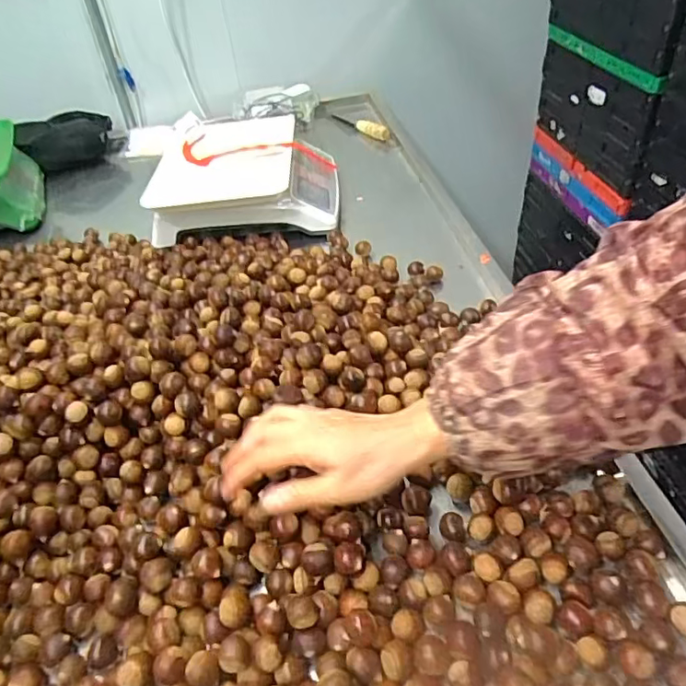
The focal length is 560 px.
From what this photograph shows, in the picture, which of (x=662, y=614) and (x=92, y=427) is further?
(x=92, y=427)

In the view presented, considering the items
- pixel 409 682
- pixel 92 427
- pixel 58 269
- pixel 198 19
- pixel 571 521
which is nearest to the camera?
pixel 409 682

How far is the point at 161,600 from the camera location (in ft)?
1.405

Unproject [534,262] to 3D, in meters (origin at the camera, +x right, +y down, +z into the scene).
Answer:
(0.503, -0.213, 1.486)

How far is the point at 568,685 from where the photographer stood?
14.53 inches

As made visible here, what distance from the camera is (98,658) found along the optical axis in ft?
1.331

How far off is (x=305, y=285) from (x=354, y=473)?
331 mm

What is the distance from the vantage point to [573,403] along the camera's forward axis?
1.166ft

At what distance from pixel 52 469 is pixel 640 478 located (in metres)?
0.510

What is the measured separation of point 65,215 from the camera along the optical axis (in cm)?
107.9

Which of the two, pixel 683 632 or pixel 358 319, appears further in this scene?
pixel 358 319

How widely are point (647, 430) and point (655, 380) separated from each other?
0.121 ft

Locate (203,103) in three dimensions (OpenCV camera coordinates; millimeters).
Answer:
(-286, -491, 1105)

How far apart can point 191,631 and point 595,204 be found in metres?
1.081

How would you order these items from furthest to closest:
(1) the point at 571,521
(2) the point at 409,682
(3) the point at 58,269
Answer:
(3) the point at 58,269
(1) the point at 571,521
(2) the point at 409,682

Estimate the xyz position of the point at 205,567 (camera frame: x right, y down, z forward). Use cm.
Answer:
(-10.4, 17.0, 42.6)

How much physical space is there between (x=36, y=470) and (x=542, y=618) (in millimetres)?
429

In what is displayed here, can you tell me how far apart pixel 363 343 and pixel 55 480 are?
31.3 cm

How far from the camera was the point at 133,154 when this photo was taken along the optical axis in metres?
1.089

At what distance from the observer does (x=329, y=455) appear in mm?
397

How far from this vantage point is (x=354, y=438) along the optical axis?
15.63 inches

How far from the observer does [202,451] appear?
1.634 ft

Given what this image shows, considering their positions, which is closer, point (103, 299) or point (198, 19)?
point (103, 299)
